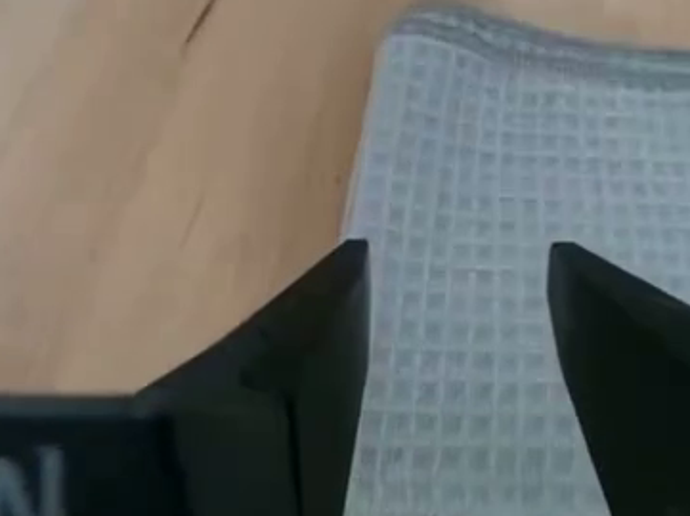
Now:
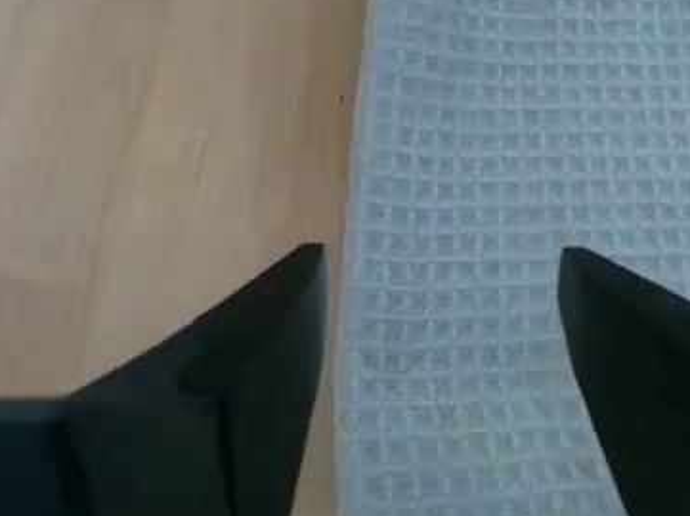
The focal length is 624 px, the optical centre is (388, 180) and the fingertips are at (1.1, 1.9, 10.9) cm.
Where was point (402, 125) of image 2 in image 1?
[394, 203]
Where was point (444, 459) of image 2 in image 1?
out of view
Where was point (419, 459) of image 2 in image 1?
out of view
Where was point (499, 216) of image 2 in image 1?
[492, 306]
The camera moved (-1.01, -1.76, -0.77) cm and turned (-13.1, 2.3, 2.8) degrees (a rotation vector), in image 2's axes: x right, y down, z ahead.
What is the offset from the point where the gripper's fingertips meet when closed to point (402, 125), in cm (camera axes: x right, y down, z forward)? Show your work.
Same point in image 1: (394, 203)
Lens distortion: small
With the camera's turn undone = (394, 203) rotated by (13.1, -2.3, -2.8) degrees = (366, 59)
Disparity in y = 59 - 125 = -66 px
Pixels from centre = 59 - 180 = -121 px
Depth = (focal length × move down - pixels from centre × move ahead) / disparity = (624 × (-1.76) - (-121) × (-0.77)) / (-66) = (-1098.24 - 93.17) / (-66) = -1191.41 / (-66) = 18.1 cm
Right of the camera = (x - centre x) × depth / focal length = (402 - 388) × 18.1 / 624 = 0.4 cm
Down from the camera = (y - centre y) × depth / focal length = (125 - 180) × 18.1 / 624 = -1.6 cm
From the fingertips = (right, down, depth) - fingertips = (0.4, -1.6, 18.1) - (1.1, 1.9, 10.9) = (-0.7, -3.5, 7.2) cm
Between the fingers? no
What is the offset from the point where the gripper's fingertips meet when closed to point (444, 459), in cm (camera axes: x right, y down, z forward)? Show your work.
Same point in image 1: out of view, so can't triangulate
Depth ≈ 16.4 cm
Right of the camera = (x - centre x) × depth / focal length = (444 - 388) × 16.4 / 624 = 1.5 cm
Down from the camera = (y - centre y) × depth / focal length = (459 - 180) × 16.4 / 624 = 7.3 cm
From the fingertips = (right, down, depth) - fingertips = (1.5, 7.3, 16.4) - (1.1, 1.9, 10.9) = (0.4, 5.4, 5.5) cm
Between the fingers? no
